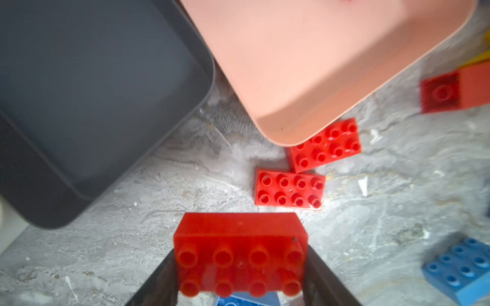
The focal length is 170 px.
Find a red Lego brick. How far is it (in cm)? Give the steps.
Location: (239, 252)
Opposite edges: (175, 255), (306, 254)
Apparent size = √((306 - 175)² + (255 - 254)²) = 131 px
Physical size ≈ 6.0 cm
Depth = focal length × physical size / apparent size = 170 × 6.0 / 131 = 7.8 cm
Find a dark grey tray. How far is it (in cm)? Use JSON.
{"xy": [108, 66], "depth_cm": 15.7}
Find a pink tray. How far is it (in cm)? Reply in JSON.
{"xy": [305, 55], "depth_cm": 16.1}
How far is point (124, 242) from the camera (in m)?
0.179
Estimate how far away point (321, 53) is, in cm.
16.2
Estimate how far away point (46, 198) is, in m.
0.147
